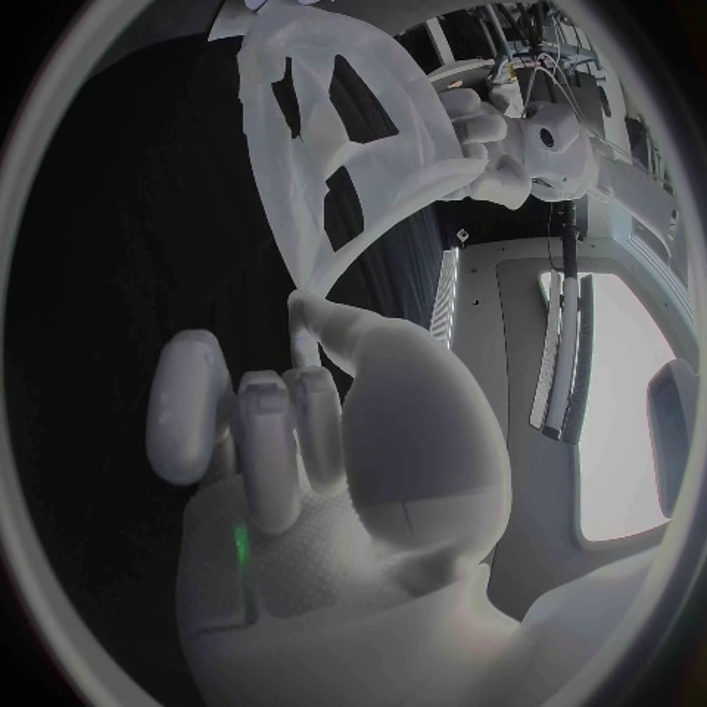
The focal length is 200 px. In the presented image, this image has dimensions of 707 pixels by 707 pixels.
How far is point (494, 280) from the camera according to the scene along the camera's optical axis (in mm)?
1956

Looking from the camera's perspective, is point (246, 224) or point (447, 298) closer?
point (246, 224)

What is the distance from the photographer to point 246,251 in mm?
483

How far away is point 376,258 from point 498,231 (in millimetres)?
2418

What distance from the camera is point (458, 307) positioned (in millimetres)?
2046

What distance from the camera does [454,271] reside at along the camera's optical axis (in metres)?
2.357

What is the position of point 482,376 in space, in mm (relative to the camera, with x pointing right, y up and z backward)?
(1143, -155, -1501)

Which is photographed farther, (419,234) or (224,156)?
(419,234)

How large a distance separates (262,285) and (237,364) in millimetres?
193

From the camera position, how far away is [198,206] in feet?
1.191

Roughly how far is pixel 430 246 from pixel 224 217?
2.114 metres

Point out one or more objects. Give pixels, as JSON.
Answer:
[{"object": "mask", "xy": [348, 140]}]

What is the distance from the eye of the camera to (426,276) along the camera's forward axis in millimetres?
1804

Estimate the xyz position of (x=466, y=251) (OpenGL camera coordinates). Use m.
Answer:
(1.720, 1.213, -2.519)

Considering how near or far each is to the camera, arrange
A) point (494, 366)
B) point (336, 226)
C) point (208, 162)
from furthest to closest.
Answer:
point (494, 366) → point (336, 226) → point (208, 162)

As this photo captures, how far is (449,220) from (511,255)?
0.937 m

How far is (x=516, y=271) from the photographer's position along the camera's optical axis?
5.945ft

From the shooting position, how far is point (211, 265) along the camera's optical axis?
1.341ft
